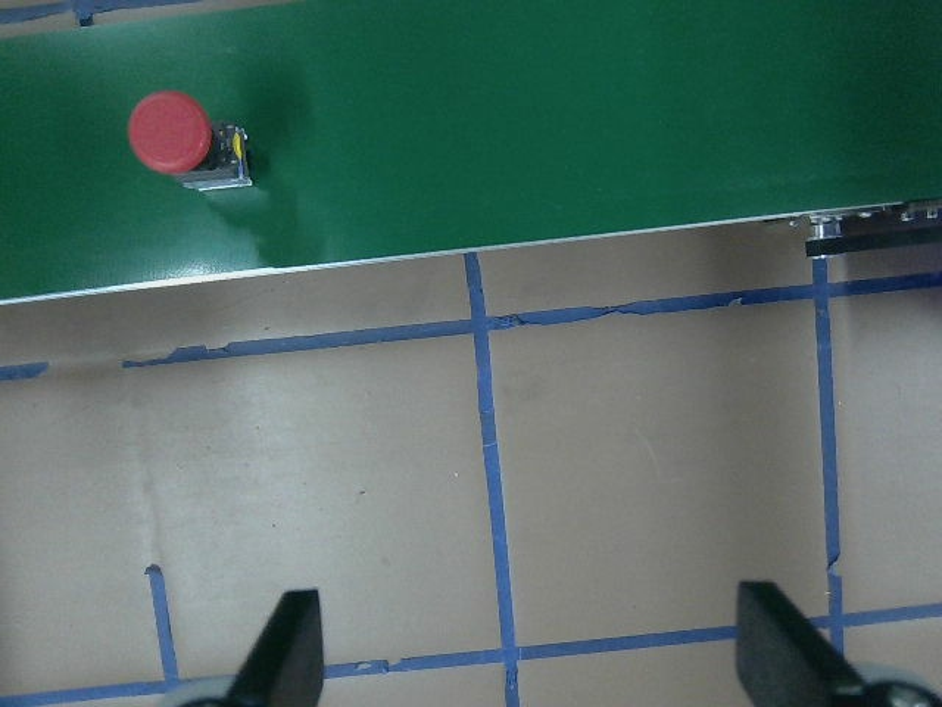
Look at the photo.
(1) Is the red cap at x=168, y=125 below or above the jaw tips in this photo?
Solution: above
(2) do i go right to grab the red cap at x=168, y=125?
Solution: no
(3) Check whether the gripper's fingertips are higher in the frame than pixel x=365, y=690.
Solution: yes
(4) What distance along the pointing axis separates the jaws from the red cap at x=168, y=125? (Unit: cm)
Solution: 18.7 cm
